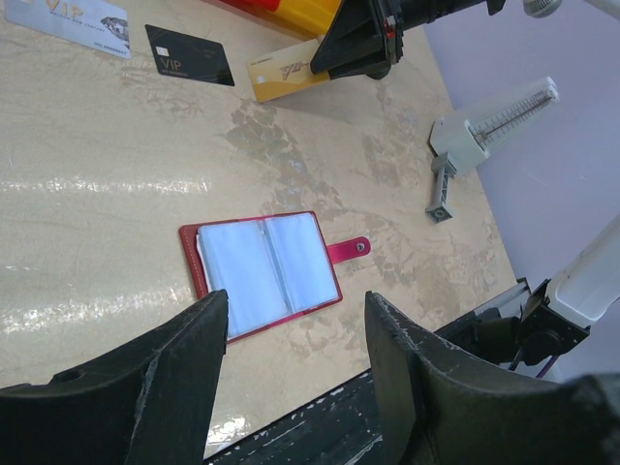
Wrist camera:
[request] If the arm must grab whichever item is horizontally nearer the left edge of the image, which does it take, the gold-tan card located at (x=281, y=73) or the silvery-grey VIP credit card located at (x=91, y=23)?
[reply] the silvery-grey VIP credit card
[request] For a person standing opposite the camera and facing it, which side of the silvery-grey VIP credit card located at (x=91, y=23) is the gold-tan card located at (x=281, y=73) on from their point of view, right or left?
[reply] left
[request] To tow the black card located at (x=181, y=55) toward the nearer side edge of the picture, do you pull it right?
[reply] no
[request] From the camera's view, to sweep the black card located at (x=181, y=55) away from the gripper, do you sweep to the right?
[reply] no
